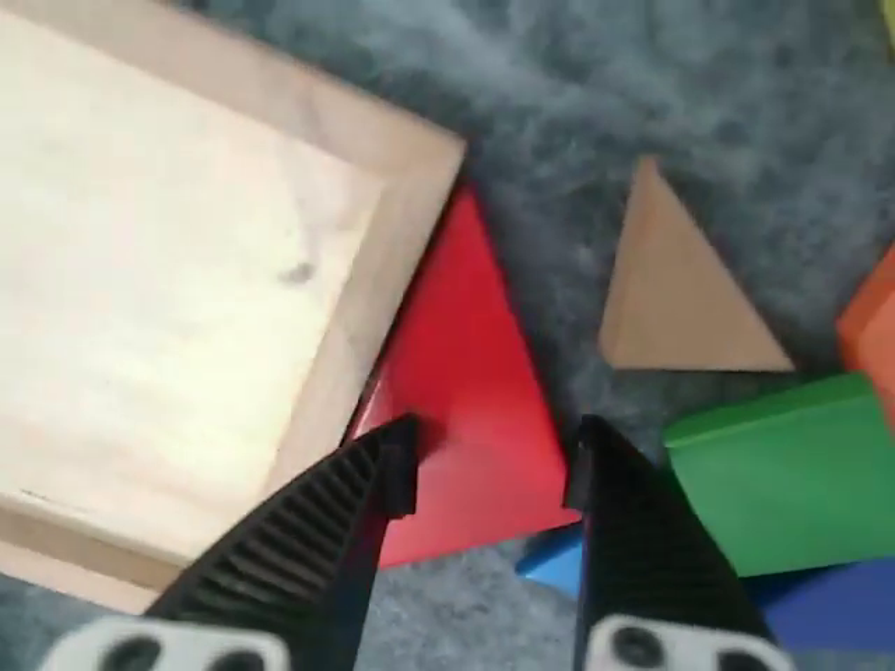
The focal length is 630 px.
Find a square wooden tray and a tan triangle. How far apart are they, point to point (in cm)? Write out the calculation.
Square wooden tray: pixel (397, 250), depth: about 10.4 cm
Tan triangle: pixel (687, 301), depth: about 10.6 cm
Gap across the image: about 4.9 cm
Depth gap = 10.6 - 10.4 = 0.2 cm
Total distance = sqrt(gap across the image^2 + depth gap^2) = sqrt(4.9^2 + 0.2^2) = 4.9 cm
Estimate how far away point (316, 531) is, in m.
0.09
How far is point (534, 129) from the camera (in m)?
0.10
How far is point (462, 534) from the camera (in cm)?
12.8
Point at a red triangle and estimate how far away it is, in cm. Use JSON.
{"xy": [469, 392], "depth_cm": 11.6}
